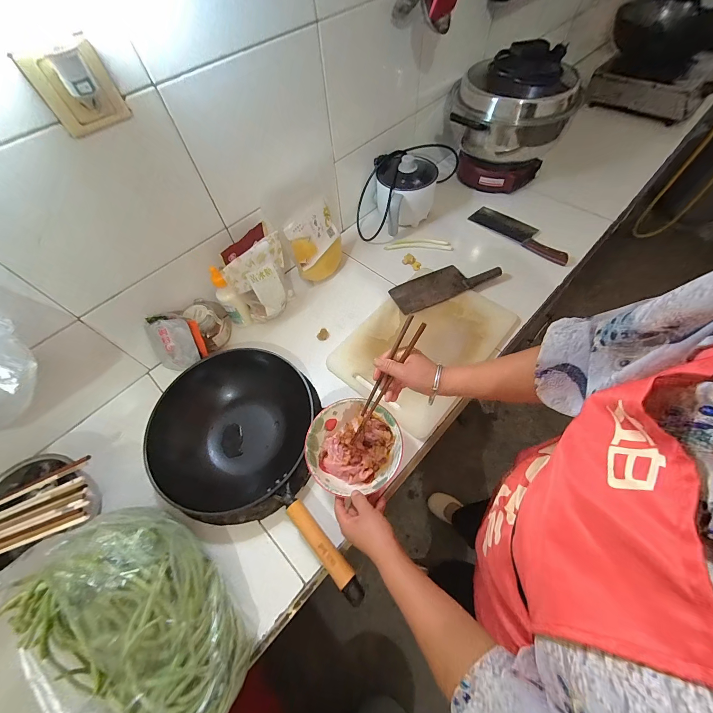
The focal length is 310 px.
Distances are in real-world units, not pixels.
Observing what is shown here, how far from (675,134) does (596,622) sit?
162.4 cm

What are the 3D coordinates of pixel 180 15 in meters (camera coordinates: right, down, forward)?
(-0.380, -0.740, 0.662)

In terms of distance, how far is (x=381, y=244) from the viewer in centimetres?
89.2

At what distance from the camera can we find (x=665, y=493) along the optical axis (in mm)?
197

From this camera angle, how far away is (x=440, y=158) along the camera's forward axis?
41.60 inches

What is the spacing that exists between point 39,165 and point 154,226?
0.540 feet

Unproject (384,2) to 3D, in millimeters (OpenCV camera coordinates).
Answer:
(59, -745, 643)

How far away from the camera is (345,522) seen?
1.562 feet

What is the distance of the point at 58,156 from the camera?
45.5cm

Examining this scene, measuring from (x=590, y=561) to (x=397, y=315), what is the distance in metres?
0.586

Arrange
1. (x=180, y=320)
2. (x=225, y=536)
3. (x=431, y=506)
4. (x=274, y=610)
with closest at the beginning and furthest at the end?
1. (x=274, y=610)
2. (x=225, y=536)
3. (x=180, y=320)
4. (x=431, y=506)

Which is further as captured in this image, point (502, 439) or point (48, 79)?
point (502, 439)

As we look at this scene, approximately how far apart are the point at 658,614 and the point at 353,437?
0.394m

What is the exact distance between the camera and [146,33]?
2.203ft

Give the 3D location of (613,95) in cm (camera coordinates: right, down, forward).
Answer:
(90.5, -91.8, 107.6)

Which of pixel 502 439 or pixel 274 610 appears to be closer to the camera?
pixel 274 610

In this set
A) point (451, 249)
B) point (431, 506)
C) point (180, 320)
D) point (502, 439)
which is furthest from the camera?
point (502, 439)

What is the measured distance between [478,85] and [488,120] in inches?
5.09

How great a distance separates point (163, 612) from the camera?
41.2 cm

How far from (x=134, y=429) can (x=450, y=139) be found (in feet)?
3.885

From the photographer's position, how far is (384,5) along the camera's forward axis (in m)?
0.652

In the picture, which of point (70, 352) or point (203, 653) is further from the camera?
point (70, 352)

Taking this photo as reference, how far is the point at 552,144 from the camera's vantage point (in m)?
0.842
